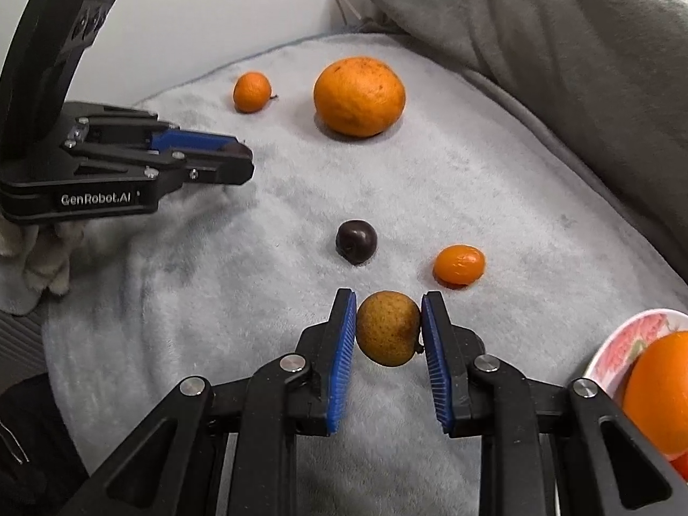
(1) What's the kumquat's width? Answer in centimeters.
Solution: 2.9
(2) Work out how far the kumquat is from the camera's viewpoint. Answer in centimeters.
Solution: 17.8
